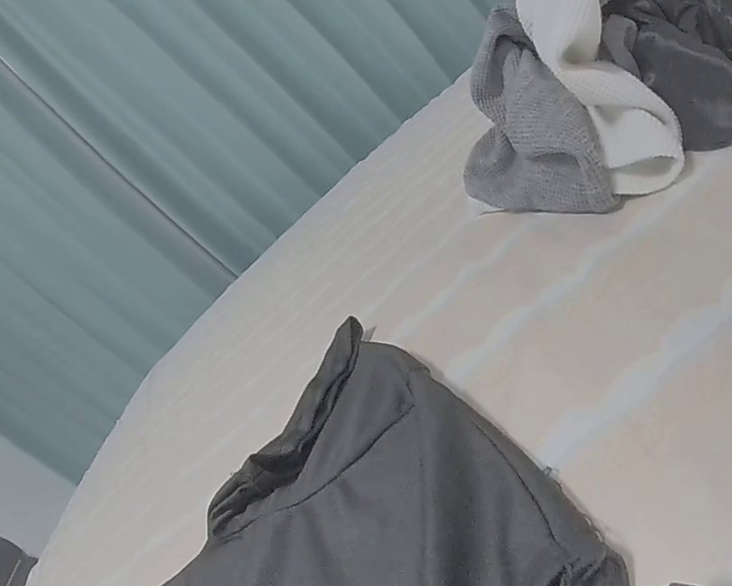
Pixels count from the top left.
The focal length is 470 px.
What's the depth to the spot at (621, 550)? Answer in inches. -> 4.2
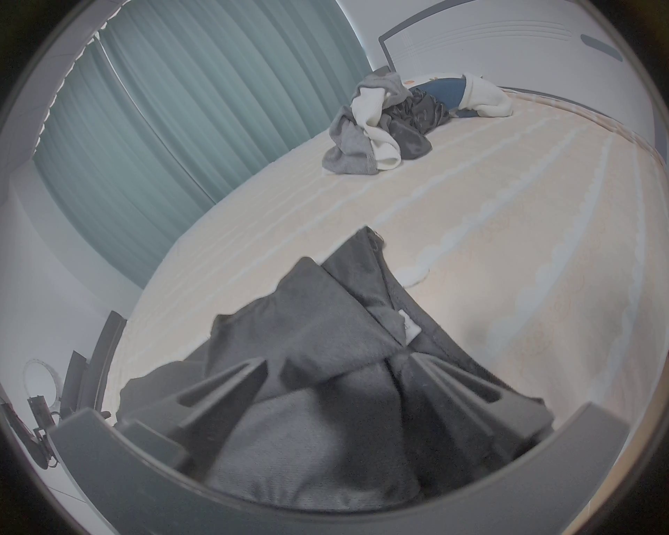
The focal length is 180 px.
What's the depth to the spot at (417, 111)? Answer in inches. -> 11.1
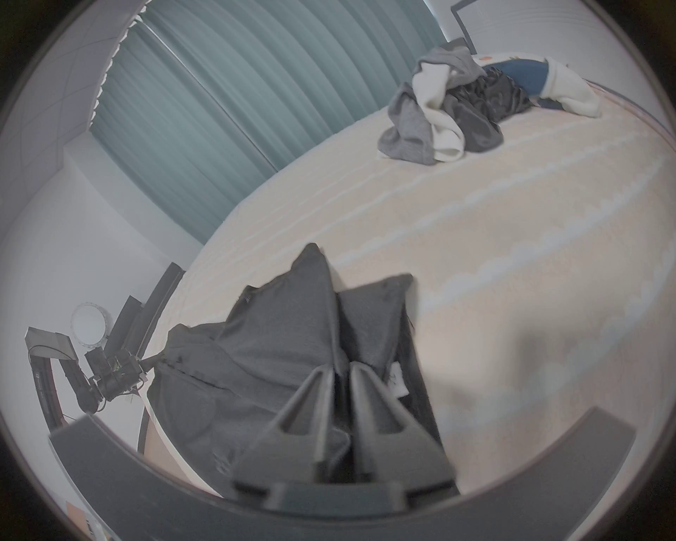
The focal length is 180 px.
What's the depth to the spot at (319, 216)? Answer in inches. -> 11.6
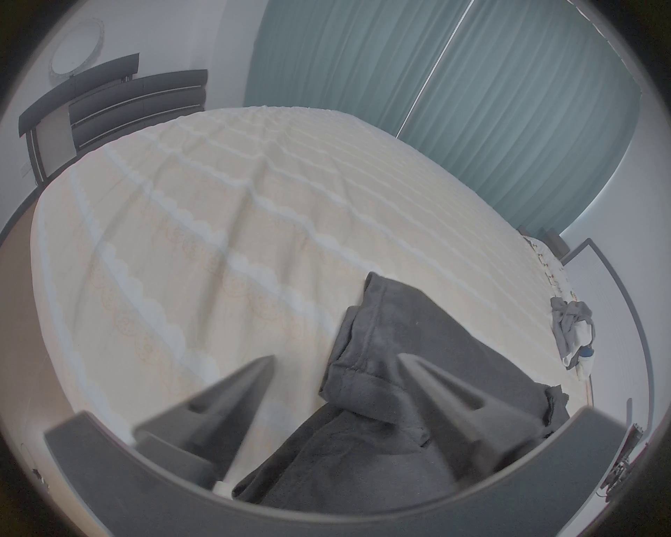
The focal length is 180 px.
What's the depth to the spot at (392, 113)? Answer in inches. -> 44.0
